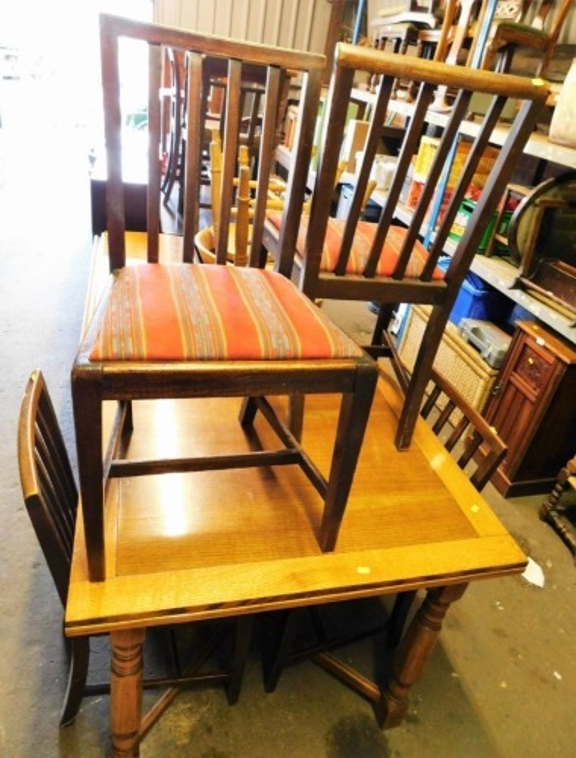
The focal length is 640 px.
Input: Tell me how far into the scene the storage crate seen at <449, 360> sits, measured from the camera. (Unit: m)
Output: 2.565 m
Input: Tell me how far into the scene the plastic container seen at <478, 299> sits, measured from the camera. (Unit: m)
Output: 2.521 m
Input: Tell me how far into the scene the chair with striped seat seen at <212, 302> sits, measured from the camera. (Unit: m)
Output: 1.137 m
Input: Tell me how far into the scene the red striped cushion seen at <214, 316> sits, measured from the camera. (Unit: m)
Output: 1.086 m
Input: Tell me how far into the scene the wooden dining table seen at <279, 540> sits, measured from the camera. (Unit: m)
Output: 1.211 m
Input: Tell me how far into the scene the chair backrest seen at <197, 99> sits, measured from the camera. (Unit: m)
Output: 1.290 m
